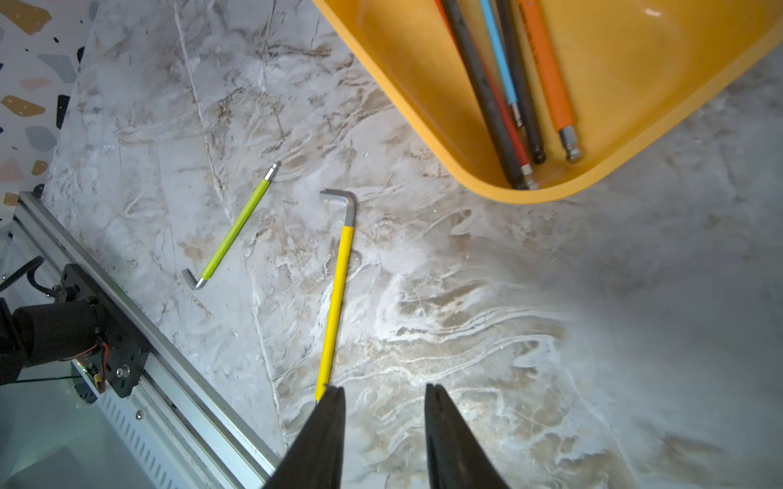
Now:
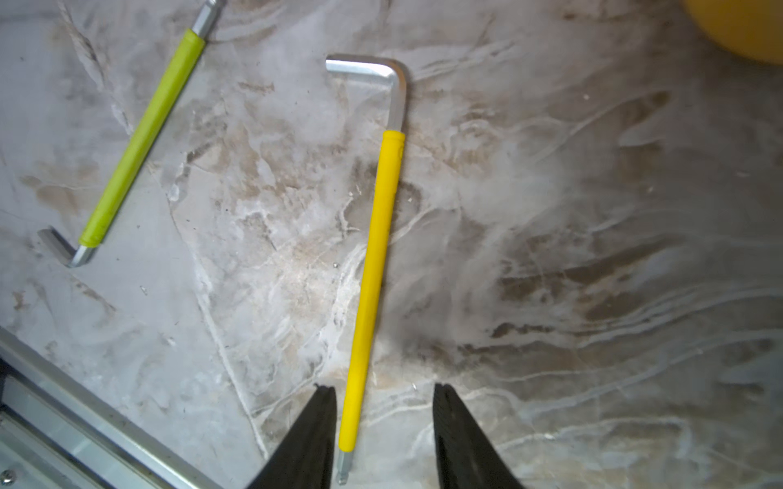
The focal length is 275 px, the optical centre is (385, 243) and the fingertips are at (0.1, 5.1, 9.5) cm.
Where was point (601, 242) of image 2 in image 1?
[447, 283]
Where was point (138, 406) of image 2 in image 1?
[214, 373]
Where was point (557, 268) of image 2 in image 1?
[427, 297]
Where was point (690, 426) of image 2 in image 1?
[502, 393]
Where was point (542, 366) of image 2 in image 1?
[422, 353]
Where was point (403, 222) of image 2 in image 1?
[353, 270]
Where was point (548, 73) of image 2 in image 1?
[417, 199]
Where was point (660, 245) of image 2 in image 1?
[475, 285]
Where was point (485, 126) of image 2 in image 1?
[390, 223]
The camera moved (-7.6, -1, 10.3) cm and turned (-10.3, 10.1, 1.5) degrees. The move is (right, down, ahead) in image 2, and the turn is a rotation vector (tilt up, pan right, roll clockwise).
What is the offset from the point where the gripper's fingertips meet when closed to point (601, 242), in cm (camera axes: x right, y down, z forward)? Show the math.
Match in image 1: (447, 283)
Lens distortion: small
Corrected for the turn = (447, 283) rotated by (10.3, -10.1, -1.5) degrees = (397, 232)
Shift in x = 397 − 601 = -204 px
Pixels from centre = 397 − 385 = 12 px
Depth = (focal length × move right − pixels from centre × move ahead) / shift = (275 × (-7.6) − 12 × 10.3) / (-204) = (-2090 − 123.6) / (-204) = -2213.6 / (-204) = 10.9 cm
Right of the camera = (x − centre x) × depth / focal length = (601 − 385) × 10.9 / 275 = 8.6 cm
Down from the camera = (y − centre y) × depth / focal length = (242 − 243) × 10.9 / 275 = 0.0 cm
From the fingertips = (right, down, depth) − fingertips = (8.6, 0.0, 10.9) − (0.1, 5.1, 9.5) = (8.5, -5.1, 1.4) cm
Would the fingertips close on that exact spot? no
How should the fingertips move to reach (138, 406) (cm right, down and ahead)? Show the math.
Match in image 1: (214, 373)
Lens distortion: small
Corrected for the turn = (214, 373) rotated by (10.3, -10.1, -1.5) degrees = (157, 335)
Shift in y = 335 − 406 = -71 px
Pixels from centre = 335 − 243 = 92 px
Depth = (focal length × move down − pixels from centre × move ahead) / shift = (275 × (-1) − 92 × 10.3) / (-71) = (-275 − 947.6) / (-71) = -1222.6 / (-71) = 17.2 cm
Right of the camera ≈ -15.5 cm
Down from the camera ≈ 9.5 cm
From the fingertips = (right, down, depth) − fingertips = (-15.5, 9.5, 17.2) − (0.1, 5.1, 9.5) = (-15.6, 4.4, 7.7) cm
Would the fingertips close on that exact spot? no
